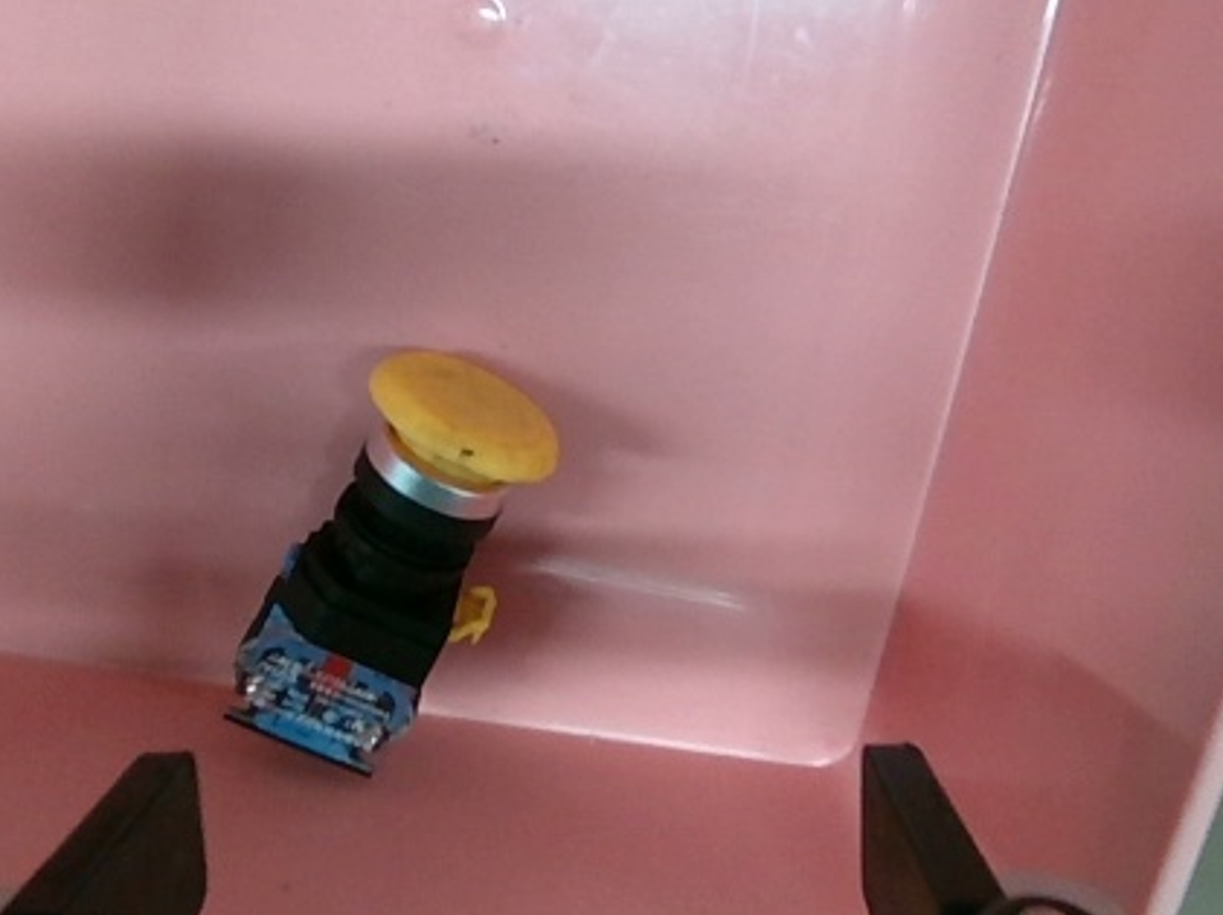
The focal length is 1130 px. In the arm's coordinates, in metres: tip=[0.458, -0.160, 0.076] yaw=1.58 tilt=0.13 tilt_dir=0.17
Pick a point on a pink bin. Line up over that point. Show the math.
Pink bin: at (913, 94)
Where the gripper would land: (545, 550)
Gap right in the image ≈ 0.075 m
Gap up in the image ≈ 0.096 m
Image right, in the arm's axes = (cos(yaw), sin(yaw)) = (cos(1.58), sin(1.58)) = (-0.009, 1.000)
Image up, in the arm's axes = (-sin(yaw), cos(yaw)) = (-1.000, -0.009)
Move = gap right · image right + gap up · image up = 0.075 · (-0.009, 1.000) + 0.096 · (-1.000, -0.009) = (-0.097, 0.074) m
New position = tip + move = (0.458, -0.160) + (-0.097, 0.074) = (0.361, -0.086) m
Distance to move = √((-0.097)² + 0.074²) = 0.122 m
Lined up already (within 0.02 m)? 0.122 ≥ 0.02, so no
